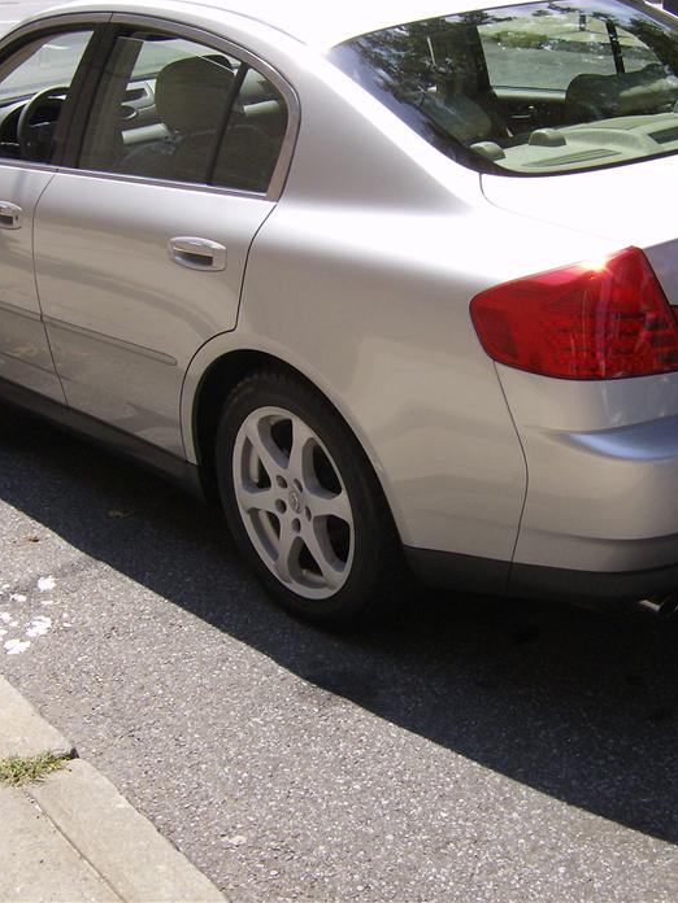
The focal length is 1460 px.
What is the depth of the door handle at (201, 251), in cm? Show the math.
Edges: (168, 247), (226, 257)
True span ≈ 13.7 cm
Span in the image = sqrt((226 - 168)^2 + (257 - 247)^2) = 59 px
Distance from the camera = focal length * true span / span in the image = 1460 * 13.7 / 59 = 339.0 cm
